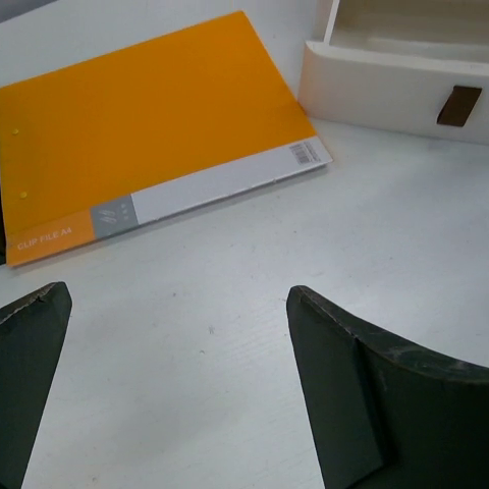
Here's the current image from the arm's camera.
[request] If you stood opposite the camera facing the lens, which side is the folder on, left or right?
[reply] right
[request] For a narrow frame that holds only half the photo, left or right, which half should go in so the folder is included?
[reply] left
